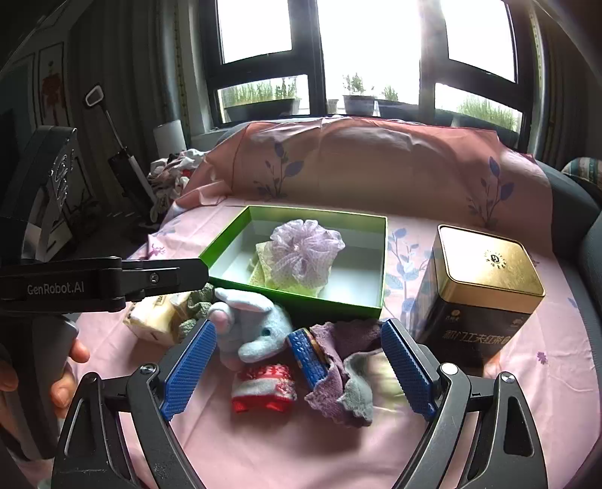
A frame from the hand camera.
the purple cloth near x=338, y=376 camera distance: 20.0 centimetres.
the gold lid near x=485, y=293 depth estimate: 15.5 centimetres.
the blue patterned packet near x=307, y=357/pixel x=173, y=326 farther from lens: Pixel x=173, y=326.
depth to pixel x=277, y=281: 31.4 centimetres.
